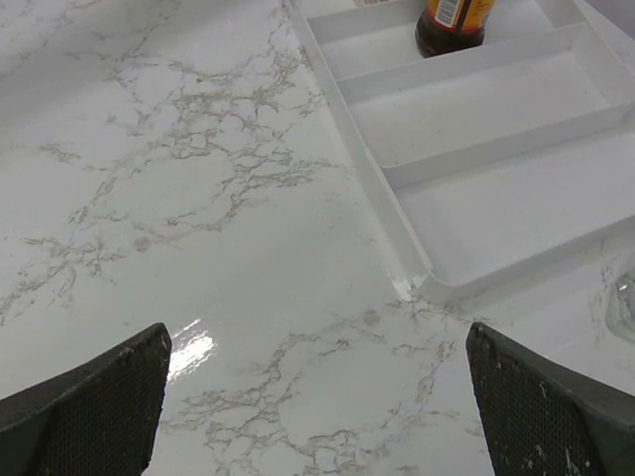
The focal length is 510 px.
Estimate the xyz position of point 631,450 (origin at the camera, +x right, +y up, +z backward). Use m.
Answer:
(0.044, -0.030, -0.068)

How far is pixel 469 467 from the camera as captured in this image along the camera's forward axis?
0.346m

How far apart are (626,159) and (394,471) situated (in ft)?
1.156

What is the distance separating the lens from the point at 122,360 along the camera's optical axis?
11.6cm

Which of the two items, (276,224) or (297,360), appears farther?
(276,224)

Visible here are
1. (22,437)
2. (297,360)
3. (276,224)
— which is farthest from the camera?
(276,224)

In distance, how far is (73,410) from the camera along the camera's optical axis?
92mm

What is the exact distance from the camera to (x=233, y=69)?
50.3 cm

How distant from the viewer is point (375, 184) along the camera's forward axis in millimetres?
414

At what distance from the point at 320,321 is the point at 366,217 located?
0.328ft

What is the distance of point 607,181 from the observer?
0.455 metres

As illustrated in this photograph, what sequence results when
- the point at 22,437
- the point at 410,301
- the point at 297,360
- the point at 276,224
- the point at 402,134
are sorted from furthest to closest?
the point at 402,134 → the point at 276,224 → the point at 410,301 → the point at 297,360 → the point at 22,437

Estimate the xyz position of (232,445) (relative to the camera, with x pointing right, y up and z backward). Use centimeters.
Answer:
(-6.0, -14.5, -34.8)

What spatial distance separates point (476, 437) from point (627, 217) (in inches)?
8.20

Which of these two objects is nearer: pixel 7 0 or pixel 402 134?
pixel 402 134

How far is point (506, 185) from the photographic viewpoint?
1.473ft

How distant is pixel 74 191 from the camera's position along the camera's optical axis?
0.436 metres

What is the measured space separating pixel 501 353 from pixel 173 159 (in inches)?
15.23

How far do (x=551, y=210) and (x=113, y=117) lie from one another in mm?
400

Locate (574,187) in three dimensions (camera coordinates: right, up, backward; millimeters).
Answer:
(229, 44, -451)

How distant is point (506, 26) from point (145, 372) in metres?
0.540

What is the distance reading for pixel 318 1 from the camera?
1.785 feet
